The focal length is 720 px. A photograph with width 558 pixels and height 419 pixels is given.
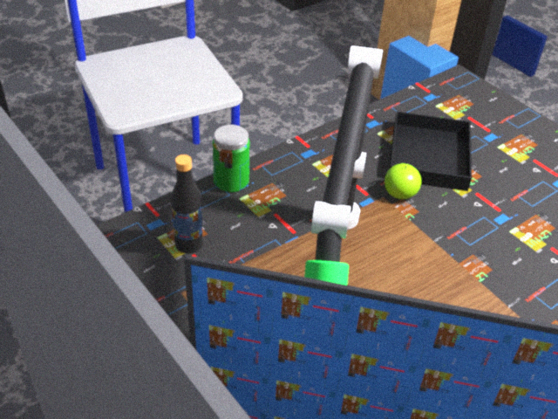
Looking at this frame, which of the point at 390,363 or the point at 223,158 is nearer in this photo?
the point at 390,363

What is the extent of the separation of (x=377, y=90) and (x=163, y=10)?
1.206 meters

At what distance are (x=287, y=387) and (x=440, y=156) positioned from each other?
92.8cm

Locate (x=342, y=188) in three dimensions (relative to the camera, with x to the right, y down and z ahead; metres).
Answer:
(0.106, -0.036, 1.198)

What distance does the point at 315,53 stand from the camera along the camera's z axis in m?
3.293

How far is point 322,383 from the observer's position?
3.284 feet

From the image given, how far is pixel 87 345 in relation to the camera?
0.933 metres

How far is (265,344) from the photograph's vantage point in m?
0.967

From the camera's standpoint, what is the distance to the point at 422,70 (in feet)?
8.598

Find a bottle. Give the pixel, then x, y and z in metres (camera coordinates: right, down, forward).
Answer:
[187,209], at (-0.183, -0.001, 1.420)

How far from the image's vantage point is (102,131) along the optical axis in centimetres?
281.0

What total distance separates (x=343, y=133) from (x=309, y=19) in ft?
7.900

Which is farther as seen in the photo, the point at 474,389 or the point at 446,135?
the point at 446,135

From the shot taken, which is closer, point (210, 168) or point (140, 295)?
point (140, 295)

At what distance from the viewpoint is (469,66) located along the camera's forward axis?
2972 mm

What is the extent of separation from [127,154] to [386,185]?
1360mm

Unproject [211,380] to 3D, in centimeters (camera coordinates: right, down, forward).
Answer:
(-5.7, 14.4, 60.6)

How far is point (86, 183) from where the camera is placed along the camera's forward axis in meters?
2.584
